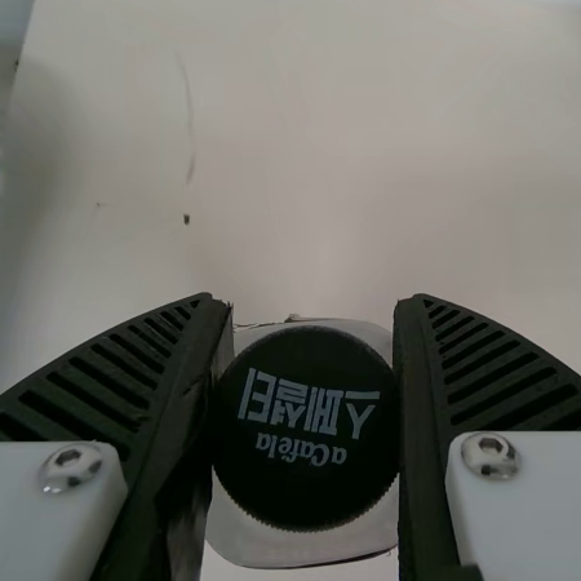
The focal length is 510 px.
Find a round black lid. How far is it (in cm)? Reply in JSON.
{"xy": [305, 406], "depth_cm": 9.6}
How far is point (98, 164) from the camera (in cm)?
33.9
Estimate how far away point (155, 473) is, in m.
0.07
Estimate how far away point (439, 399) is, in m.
0.09
